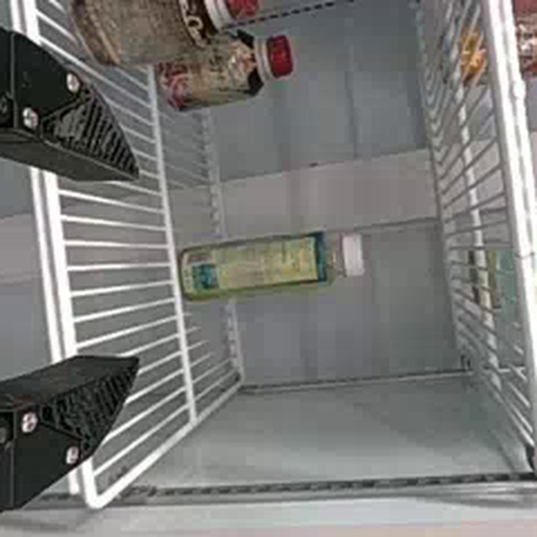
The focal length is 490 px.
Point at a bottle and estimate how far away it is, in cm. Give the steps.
Location: (296, 262)
Edges: (179, 275), (363, 255)
Size in pixels = √((363 - 179)² + (275 - 255)²) = 185 px
Real size ≈ 17.9 cm
Distance from the camera = focal length × real size / size in pixels = 490 × 17.9 / 185 = 47.4 cm
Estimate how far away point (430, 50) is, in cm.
55.0
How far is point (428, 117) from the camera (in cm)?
59.5
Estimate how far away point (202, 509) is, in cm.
32.6
